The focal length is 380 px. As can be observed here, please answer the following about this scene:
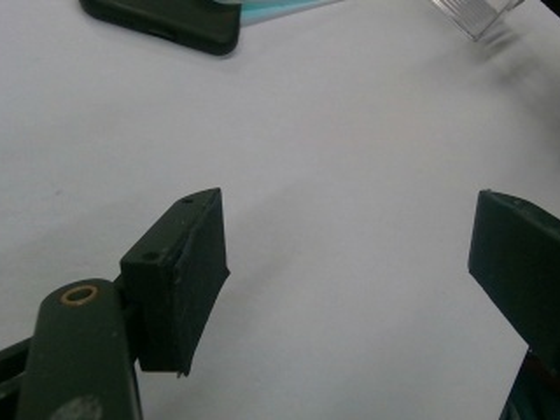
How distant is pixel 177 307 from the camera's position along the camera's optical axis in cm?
7.0

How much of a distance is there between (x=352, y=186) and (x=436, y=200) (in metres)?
0.057

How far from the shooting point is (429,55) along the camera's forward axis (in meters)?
0.293

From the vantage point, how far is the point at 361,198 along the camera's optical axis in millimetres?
196

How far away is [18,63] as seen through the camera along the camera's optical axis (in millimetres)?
166

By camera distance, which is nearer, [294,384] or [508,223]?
[508,223]

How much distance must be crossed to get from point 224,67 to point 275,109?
1.40 inches

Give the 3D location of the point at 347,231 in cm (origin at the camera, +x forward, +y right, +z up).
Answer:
(18.3, 3.3, -1.1)

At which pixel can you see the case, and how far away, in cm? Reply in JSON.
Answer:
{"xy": [168, 20], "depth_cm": 19.6}

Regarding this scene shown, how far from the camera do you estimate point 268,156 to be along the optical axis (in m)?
0.189

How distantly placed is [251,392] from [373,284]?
0.073m

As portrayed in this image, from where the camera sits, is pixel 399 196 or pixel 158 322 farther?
pixel 399 196

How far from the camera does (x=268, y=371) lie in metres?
0.140

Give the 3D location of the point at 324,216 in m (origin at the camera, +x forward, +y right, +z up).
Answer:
(0.183, 0.022, -0.003)

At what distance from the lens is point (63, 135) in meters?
0.157

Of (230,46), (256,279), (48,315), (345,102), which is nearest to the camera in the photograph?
(48,315)

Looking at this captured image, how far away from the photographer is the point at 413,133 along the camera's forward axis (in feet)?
0.781
